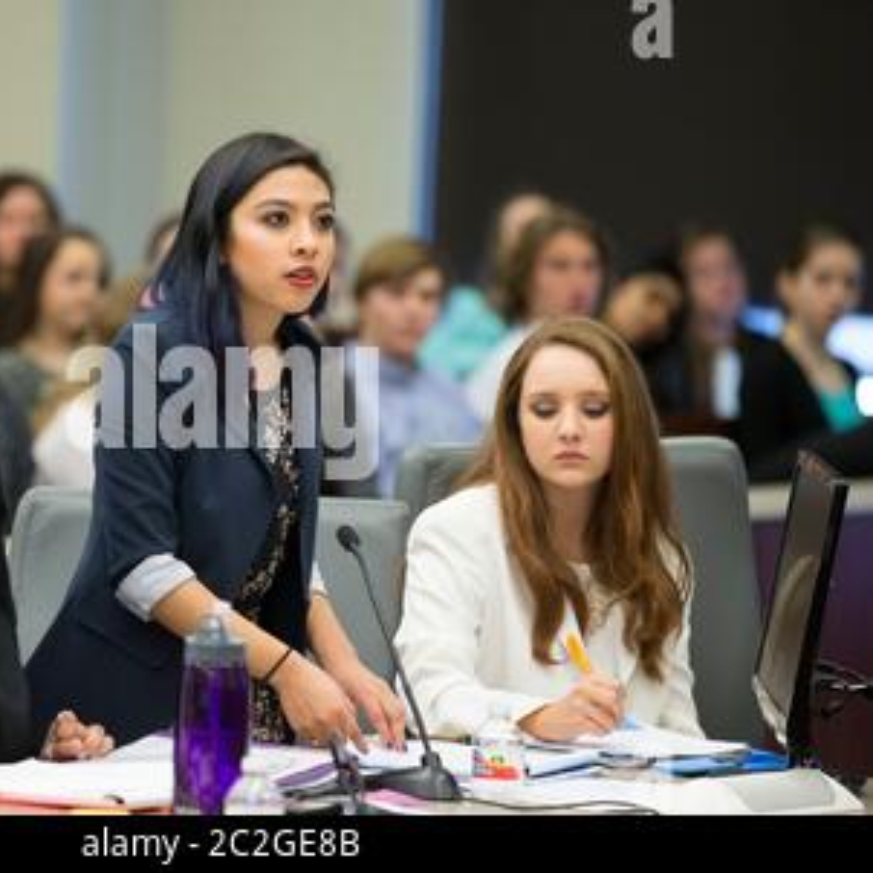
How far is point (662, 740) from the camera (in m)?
6.977
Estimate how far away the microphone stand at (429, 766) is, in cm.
622.1
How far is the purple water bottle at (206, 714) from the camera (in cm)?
574.2
